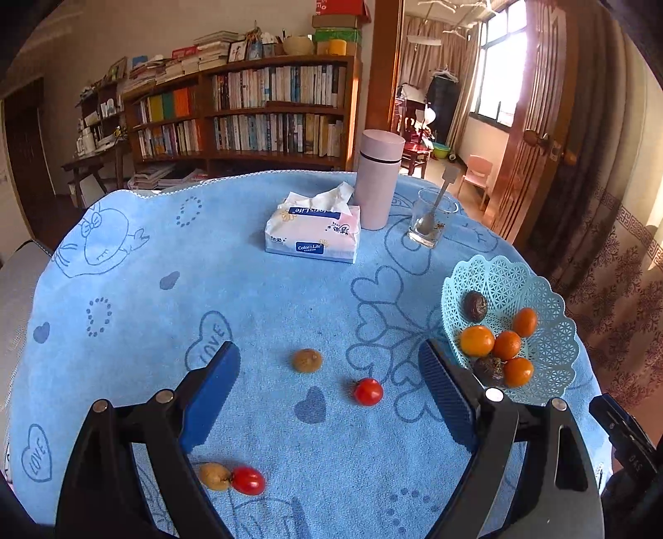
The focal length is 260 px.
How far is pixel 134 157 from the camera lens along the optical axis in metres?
1.359

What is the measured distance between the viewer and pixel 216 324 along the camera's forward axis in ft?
0.884

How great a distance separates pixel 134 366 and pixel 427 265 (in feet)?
1.360

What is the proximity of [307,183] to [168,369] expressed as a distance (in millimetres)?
402

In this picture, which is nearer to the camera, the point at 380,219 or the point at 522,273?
the point at 522,273

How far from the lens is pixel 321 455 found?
18.3 centimetres

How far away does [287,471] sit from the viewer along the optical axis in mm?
170

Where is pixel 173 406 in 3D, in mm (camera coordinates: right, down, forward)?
(-51, 44, 64)

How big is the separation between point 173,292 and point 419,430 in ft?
1.086

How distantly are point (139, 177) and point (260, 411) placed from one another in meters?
2.014

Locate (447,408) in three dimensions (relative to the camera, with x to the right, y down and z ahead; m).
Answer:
(0.045, 0.051, 0.079)

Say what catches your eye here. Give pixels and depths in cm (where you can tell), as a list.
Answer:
- cherry tomato (367, 391): 21.3 cm
- brown fruit (307, 360): 23.2 cm
- light blue lattice fruit basket (547, 353)
- pink flask (379, 178): 35.7 cm
- spoon (431, 222): 37.6 cm
- tissue pack (312, 228): 33.4 cm

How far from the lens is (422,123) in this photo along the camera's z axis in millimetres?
2529

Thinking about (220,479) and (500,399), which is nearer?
(500,399)

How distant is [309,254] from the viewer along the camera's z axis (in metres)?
0.348

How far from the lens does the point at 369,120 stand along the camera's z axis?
1.158m

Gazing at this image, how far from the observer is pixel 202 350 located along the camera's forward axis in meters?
0.244

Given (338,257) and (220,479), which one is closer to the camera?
(220,479)
